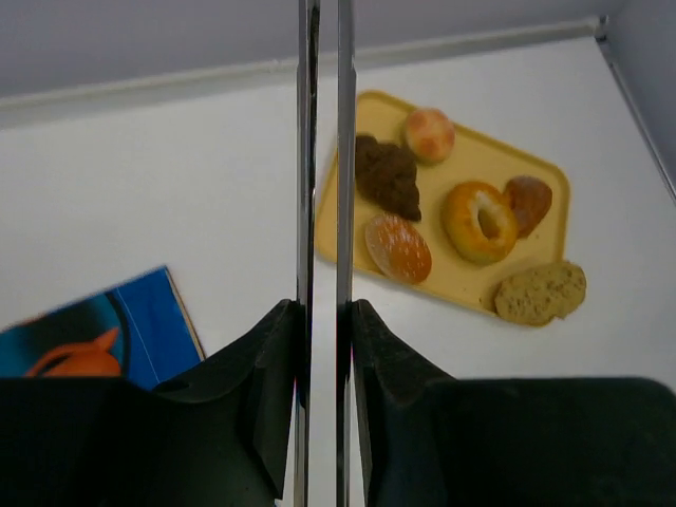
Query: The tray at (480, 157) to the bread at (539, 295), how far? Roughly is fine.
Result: ~0.18 m.
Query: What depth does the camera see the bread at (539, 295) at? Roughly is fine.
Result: ~0.46 m.
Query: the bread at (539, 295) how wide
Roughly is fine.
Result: ~0.06 m.
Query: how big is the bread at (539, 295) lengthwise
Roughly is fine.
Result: ~0.11 m.
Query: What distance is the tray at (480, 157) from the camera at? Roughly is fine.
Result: ~0.51 m.
